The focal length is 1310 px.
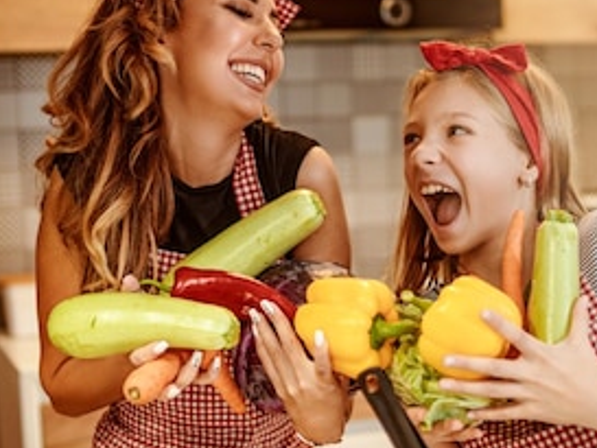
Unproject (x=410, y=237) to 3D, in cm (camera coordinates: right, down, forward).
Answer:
(15, 2, 172)

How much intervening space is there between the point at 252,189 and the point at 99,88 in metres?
0.27

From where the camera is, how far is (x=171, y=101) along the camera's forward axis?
6.32 feet

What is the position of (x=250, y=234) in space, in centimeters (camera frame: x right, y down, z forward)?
(-5, 1, 149)

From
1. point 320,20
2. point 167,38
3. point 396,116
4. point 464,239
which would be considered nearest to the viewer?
point 464,239

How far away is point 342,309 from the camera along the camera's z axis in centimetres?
132

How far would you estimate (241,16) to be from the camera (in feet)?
6.03

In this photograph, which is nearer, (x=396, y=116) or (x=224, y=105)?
(x=224, y=105)

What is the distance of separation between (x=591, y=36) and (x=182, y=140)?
2190 mm

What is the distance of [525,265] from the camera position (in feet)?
5.32

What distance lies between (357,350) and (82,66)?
0.81 m

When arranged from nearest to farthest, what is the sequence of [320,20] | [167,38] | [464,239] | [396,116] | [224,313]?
[224,313]
[464,239]
[167,38]
[320,20]
[396,116]

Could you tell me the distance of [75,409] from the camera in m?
1.81

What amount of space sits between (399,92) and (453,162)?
2529mm

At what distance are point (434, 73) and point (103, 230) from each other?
0.52 meters

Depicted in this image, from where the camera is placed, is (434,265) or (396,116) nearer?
(434,265)

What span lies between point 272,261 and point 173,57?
481 mm

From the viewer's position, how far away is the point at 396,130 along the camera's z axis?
13.5ft

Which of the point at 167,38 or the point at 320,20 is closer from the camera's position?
the point at 167,38

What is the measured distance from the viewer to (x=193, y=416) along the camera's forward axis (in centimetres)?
185

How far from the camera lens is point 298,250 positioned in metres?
1.89

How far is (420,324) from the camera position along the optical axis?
50.9 inches

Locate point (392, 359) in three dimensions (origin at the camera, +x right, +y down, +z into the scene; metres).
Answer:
(0.10, 0.14, 1.32)
